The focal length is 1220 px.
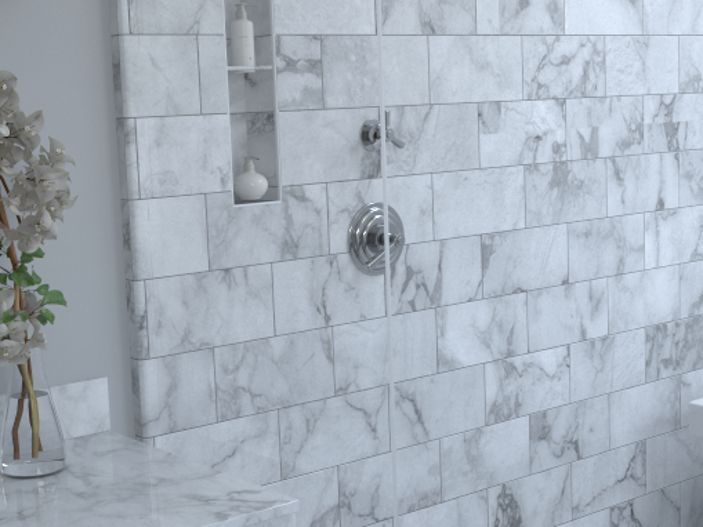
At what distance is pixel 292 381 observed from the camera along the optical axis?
15.2 feet

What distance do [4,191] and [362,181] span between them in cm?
271

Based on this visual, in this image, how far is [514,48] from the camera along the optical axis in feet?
16.8

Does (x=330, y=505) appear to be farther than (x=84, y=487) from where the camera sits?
Yes

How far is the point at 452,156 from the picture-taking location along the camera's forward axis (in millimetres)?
4910

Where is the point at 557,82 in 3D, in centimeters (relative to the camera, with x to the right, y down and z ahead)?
(84, -75, 510)

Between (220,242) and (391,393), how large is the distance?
1041 mm

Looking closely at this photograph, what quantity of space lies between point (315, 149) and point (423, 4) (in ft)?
2.62

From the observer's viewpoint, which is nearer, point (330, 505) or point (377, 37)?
point (330, 505)

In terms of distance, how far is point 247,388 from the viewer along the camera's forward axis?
4689mm

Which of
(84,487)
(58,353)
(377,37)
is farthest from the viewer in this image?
(377,37)

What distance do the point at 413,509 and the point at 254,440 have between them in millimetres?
671

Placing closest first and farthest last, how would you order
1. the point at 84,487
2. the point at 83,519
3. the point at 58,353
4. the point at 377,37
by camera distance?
the point at 83,519 < the point at 84,487 < the point at 58,353 < the point at 377,37

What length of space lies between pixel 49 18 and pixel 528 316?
2.74 meters

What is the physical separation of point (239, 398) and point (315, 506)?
1.79ft

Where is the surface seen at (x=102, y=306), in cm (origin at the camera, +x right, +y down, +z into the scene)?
(-50, 9, 243)

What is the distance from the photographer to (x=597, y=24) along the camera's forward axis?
523cm

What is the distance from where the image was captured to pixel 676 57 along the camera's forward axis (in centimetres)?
528

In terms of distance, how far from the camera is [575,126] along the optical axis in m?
5.03

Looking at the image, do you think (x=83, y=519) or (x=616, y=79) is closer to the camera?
(x=83, y=519)

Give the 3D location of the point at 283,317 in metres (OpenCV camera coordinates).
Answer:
(-0.26, 0.21, 4.73)

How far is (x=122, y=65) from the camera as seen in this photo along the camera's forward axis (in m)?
2.38

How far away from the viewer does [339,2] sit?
523 cm
